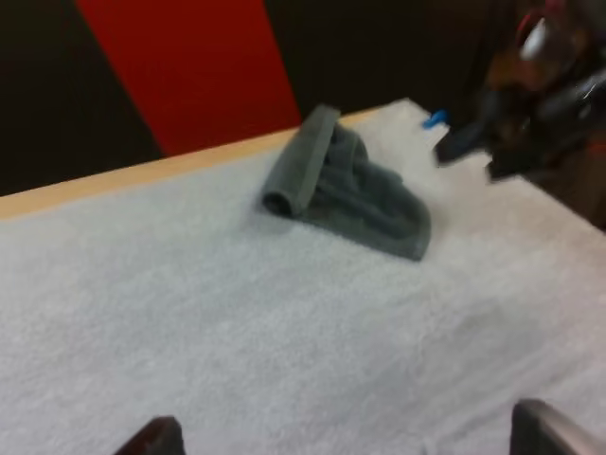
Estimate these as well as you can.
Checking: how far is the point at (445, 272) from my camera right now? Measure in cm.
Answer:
About 56.0 cm
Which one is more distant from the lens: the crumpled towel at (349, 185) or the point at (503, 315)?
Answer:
The crumpled towel at (349, 185)
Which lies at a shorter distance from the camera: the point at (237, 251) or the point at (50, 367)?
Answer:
The point at (50, 367)
